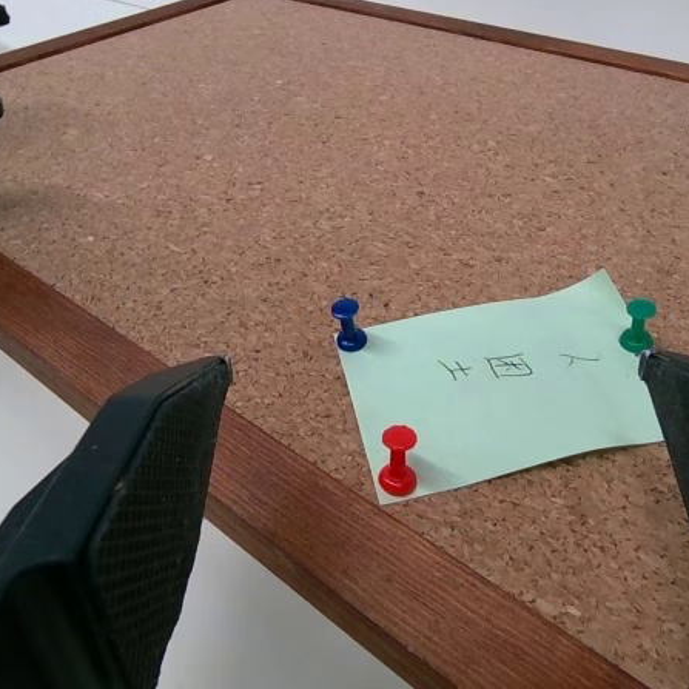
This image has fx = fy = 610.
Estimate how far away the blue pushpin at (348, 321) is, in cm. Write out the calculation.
Physical size ≈ 1.4 cm
Opposite edges: (344, 297), (353, 352)
Apparent size = √((353 - 344)² + (352 - 297)²) = 56 px
Depth = focal length × physical size / apparent size = 610 × 1.4 / 56 = 15.2 cm
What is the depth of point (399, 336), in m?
0.152
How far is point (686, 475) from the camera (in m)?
0.092
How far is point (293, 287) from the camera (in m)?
0.169
